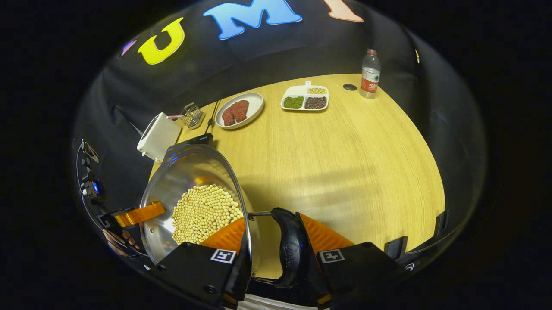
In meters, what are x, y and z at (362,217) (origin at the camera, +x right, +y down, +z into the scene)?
(0.171, 0.135, 0.214)

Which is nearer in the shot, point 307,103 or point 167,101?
point 307,103

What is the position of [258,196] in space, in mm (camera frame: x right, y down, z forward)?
(-44, 101, 307)

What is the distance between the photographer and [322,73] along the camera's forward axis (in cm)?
49.8

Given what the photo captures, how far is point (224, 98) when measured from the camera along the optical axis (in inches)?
24.52

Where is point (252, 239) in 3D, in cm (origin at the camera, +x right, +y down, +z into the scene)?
(-1.9, 7.1, 8.9)

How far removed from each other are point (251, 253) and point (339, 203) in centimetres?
22.5

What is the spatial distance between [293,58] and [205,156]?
57.2 centimetres

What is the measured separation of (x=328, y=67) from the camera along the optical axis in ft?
1.512

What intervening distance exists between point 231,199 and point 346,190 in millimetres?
222

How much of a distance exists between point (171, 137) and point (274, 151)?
1.744 ft

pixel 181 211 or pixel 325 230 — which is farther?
pixel 181 211

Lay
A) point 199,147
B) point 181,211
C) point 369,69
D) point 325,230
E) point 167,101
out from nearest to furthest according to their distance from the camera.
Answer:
1. point 325,230
2. point 199,147
3. point 181,211
4. point 369,69
5. point 167,101

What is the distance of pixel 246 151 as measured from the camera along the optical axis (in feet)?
1.280

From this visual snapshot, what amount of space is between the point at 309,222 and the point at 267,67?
0.645m

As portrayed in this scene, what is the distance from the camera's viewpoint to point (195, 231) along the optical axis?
17.4cm

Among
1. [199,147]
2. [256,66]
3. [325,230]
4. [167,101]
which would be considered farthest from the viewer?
[167,101]

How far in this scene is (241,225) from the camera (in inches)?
4.34

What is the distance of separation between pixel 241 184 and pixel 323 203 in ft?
0.671

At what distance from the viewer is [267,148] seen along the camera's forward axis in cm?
37.3

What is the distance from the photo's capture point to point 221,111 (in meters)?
0.510

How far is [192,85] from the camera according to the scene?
1.682 ft

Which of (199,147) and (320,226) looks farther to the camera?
(199,147)
